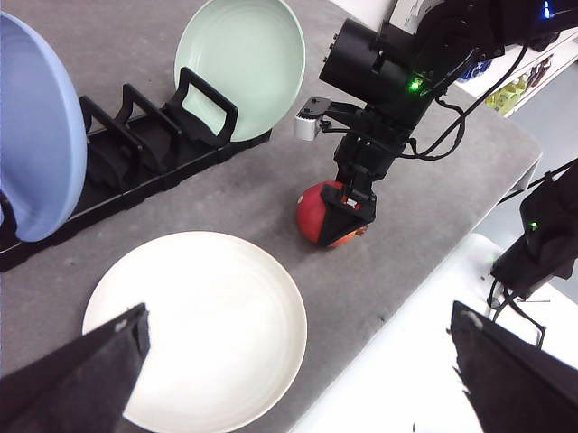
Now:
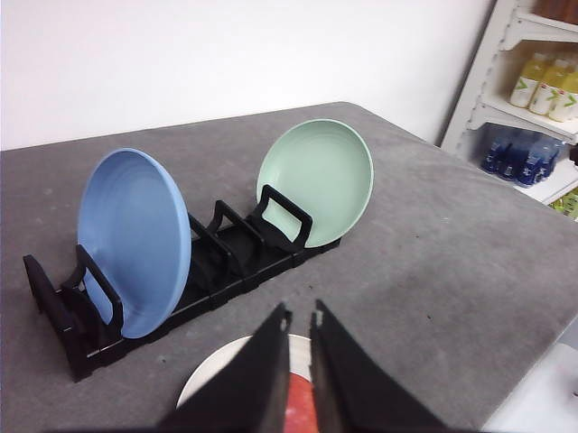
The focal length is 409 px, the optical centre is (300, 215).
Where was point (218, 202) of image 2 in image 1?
[125, 87]
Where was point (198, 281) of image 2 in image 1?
[107, 179]
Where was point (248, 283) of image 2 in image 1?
[167, 180]
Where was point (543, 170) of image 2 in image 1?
[480, 65]
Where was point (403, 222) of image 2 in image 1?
hidden
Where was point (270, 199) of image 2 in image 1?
[190, 85]
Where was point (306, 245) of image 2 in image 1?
[232, 139]
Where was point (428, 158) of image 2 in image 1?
hidden
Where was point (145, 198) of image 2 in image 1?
[26, 78]
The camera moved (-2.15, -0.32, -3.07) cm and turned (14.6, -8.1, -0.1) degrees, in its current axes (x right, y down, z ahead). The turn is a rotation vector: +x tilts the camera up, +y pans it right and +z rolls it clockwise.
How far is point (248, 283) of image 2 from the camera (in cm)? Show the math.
In image 1: (167, 180)
Lens distortion: small
Without the rotation = (167, 180) rotated by (-14.6, 8.1, 0.1) degrees = (228, 284)
Shift in x = 228 - 248 = -20 px
Pixels from centre = 228 - 300 = -72 px
Depth = (focal length * move right - pixels from centre * move ahead) / shift = (409 * (-2.15) - (-72) * (-3.07)) / (-20) = (-879.35 - 221.04) / (-20) = -1100.39 / (-20) = 55.0 cm
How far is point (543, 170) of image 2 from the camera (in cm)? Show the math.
In image 1: (480, 65)
Lens distortion: small
Without the rotation = (480, 65) rotated by (-14.6, 8.1, 0.1) degrees = (541, 169)
Shift in x = 541 - 543 = -2 px, too small to triangulate
Estimated depth: about 179.8 cm
